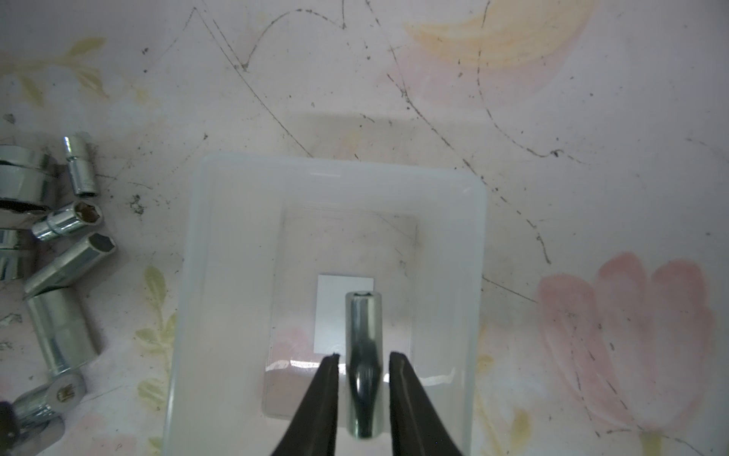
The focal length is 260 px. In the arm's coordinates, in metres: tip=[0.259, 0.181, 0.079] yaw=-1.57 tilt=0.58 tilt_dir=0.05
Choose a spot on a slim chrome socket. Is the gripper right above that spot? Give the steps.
Slim chrome socket: at (363, 335)
Spot straight below the gripper: (362, 368)
Gap right in the image ≈ 0.000 m
Gap up in the image ≈ 0.014 m
Image right, in the arm's axes = (cos(yaw), sin(yaw)) = (cos(-1.57), sin(-1.57)) = (0.001, -1.000)
Image up, in the arm's axes = (-sin(yaw), cos(yaw)) = (1.000, 0.001)
Move = gap right * image right + gap up * image up = 0.000 * (0.001, -1.000) + 0.014 * (1.000, 0.001) = (0.014, 0.000) m
Target = tip + move = (0.259, 0.181) + (0.014, 0.000) = (0.273, 0.181) m
Distance to move = sqrt(0.014^2 + 0.000^2) = 0.014 m
Lined up (within 0.02 m)? 0.014 < 0.02, so yes
